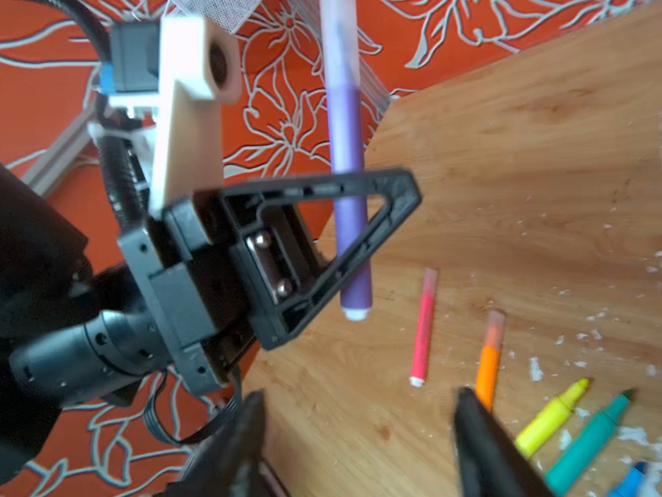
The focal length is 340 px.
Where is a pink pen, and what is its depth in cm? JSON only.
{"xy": [420, 358], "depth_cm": 38.2}
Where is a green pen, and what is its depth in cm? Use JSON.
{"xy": [582, 452], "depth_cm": 24.8}
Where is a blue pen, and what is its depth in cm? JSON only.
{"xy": [622, 496], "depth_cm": 22.2}
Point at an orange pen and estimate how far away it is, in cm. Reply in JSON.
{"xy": [498, 320], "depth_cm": 34.8}
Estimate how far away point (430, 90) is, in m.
0.746
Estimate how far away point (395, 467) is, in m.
0.343
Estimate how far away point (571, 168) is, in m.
0.398
